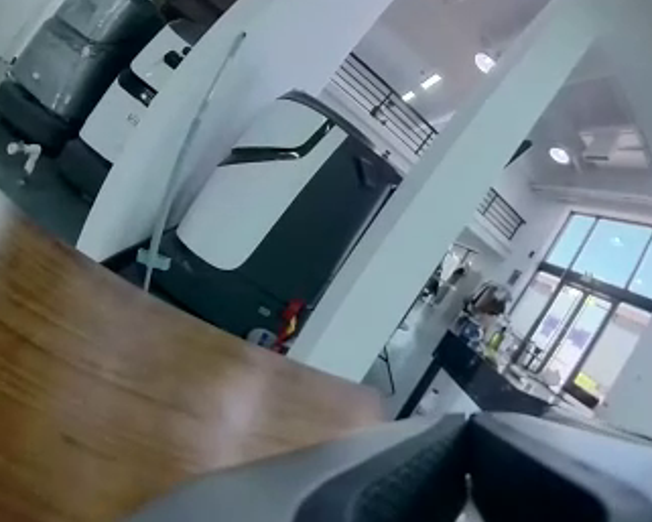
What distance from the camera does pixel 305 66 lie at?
2043 millimetres

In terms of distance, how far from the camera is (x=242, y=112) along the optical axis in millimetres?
1583

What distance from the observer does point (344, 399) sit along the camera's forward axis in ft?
1.82

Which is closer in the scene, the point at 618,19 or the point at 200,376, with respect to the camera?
the point at 200,376

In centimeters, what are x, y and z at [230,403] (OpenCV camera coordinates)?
(-13.2, 17.9, 40.4)

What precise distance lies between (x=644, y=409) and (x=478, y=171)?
17.723 ft

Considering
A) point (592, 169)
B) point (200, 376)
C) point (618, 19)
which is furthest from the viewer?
point (592, 169)

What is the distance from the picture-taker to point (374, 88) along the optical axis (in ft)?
19.61

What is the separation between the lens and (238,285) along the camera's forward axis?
133.3 centimetres

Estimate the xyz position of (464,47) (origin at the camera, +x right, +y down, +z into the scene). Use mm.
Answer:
(2594, -4770, 5452)

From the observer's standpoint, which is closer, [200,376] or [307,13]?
[200,376]

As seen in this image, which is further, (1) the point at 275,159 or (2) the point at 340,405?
(1) the point at 275,159

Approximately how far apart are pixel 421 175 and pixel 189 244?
3.151ft

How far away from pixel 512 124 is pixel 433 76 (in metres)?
6.46

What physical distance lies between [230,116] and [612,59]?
1992 mm

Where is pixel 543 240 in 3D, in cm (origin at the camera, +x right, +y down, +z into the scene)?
(516.9, -52.9, 613.3)

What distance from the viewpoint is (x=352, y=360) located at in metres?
0.99

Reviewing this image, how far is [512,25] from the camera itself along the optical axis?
410.1cm

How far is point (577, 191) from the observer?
527.9 centimetres

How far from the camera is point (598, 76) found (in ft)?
10.46

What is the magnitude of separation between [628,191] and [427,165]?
255.08 inches

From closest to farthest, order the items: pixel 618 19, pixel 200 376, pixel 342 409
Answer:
pixel 200 376, pixel 342 409, pixel 618 19

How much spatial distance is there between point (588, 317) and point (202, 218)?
22.036ft
